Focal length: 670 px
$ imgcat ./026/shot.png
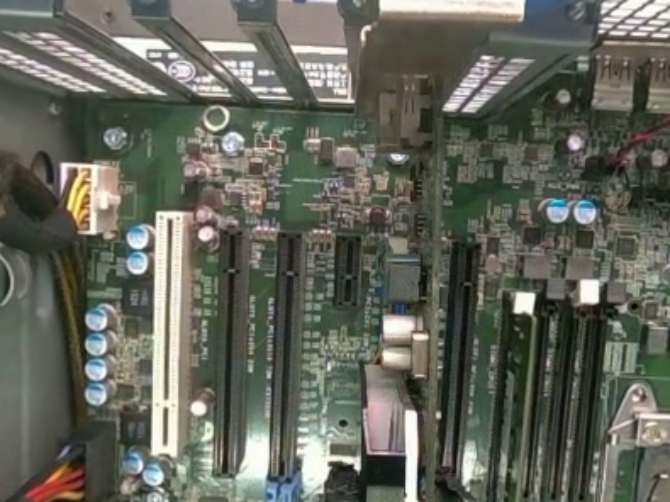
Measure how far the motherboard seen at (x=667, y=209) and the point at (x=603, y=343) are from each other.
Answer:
approx. 5.2 cm
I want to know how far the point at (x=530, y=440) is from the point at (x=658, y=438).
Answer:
approx. 4.6 cm
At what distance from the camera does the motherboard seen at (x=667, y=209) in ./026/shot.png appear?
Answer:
approx. 23.1 cm
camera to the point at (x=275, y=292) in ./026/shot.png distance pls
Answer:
approx. 24.0 cm
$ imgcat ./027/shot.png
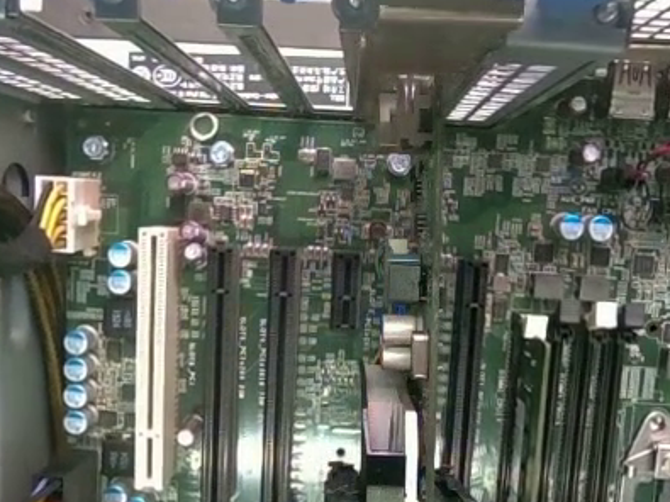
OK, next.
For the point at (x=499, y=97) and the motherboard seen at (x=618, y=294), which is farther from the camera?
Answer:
the motherboard seen at (x=618, y=294)
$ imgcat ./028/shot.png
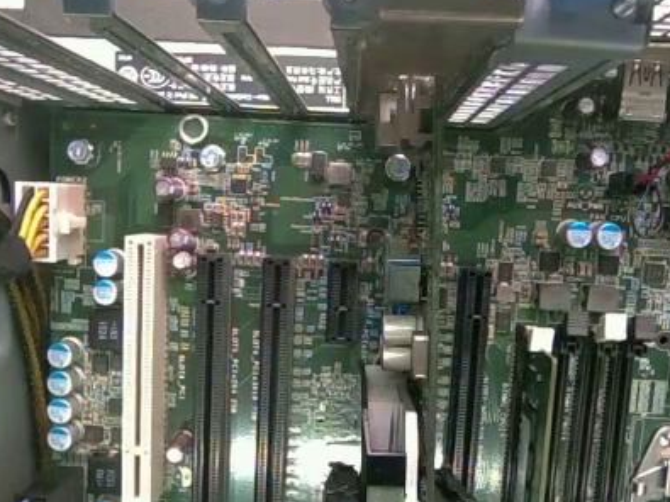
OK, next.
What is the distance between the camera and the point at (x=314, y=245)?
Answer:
approx. 21.2 cm
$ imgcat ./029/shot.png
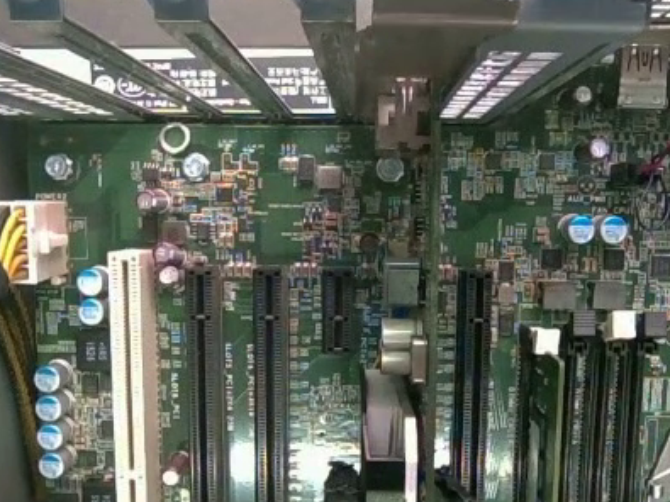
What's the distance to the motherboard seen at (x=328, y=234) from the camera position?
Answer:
approx. 20.2 cm
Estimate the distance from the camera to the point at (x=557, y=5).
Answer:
approx. 9.0 cm
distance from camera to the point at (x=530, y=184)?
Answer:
approx. 19.8 cm
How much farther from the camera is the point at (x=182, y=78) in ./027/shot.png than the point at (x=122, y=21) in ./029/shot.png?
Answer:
6.9 cm
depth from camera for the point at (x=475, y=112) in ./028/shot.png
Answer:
approx. 17.5 cm
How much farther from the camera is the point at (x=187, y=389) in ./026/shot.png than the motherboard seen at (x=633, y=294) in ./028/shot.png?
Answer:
3.3 cm
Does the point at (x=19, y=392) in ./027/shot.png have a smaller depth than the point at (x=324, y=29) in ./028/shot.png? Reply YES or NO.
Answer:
NO
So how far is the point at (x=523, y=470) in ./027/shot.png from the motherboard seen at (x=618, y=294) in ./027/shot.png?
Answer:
approx. 6.7 cm
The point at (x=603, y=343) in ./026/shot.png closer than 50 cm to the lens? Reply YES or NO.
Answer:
YES
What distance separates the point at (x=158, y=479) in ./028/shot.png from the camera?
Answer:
approx. 21.2 cm
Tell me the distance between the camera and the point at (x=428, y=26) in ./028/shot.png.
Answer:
approx. 10.2 cm
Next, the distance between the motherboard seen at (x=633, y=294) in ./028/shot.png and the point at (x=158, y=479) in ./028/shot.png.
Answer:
approx. 16.2 cm
